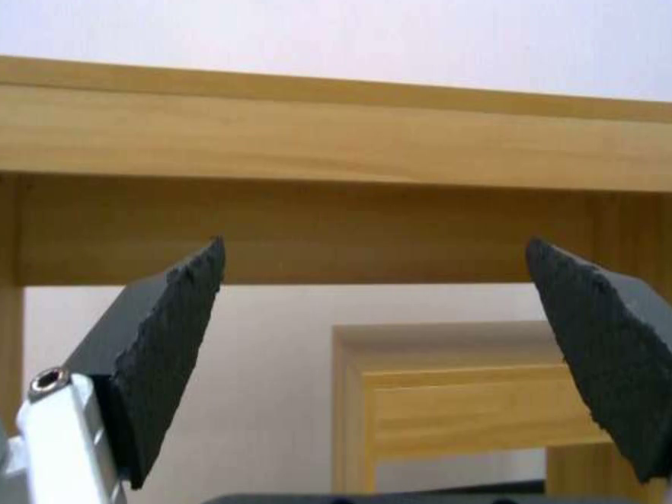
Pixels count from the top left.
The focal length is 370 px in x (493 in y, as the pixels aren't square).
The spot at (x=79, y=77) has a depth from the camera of 420 mm.
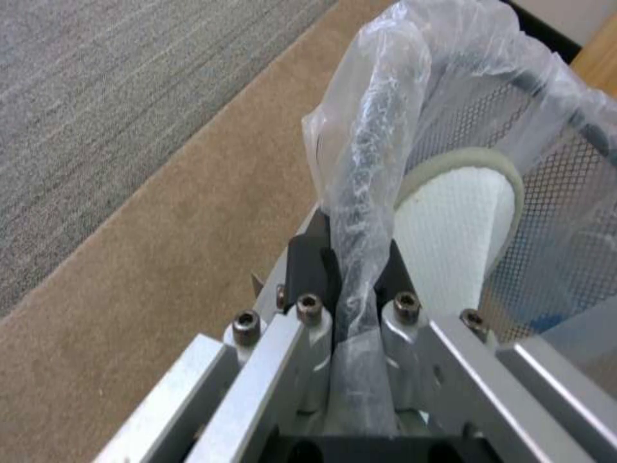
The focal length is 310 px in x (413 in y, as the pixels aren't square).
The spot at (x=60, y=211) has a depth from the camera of 449 mm.
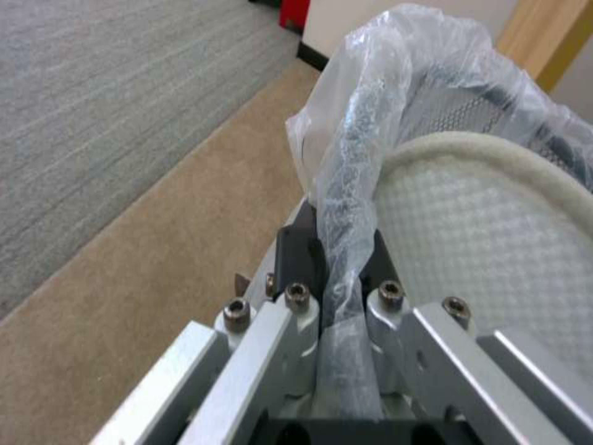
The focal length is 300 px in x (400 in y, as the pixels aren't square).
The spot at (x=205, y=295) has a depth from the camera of 527 mm.
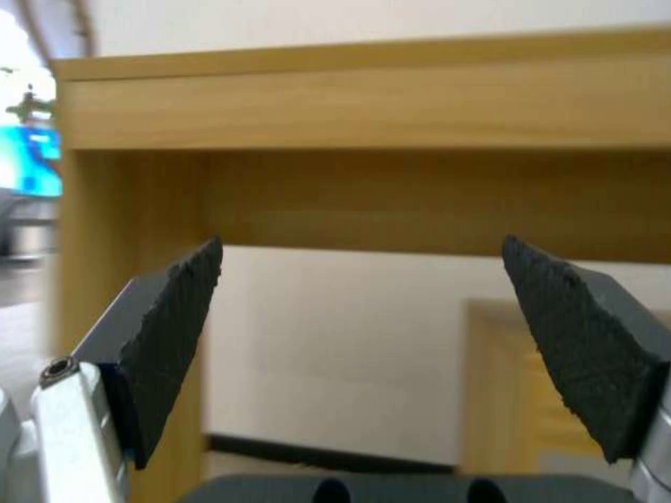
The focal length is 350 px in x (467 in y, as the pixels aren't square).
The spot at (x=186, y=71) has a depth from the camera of 458 mm.
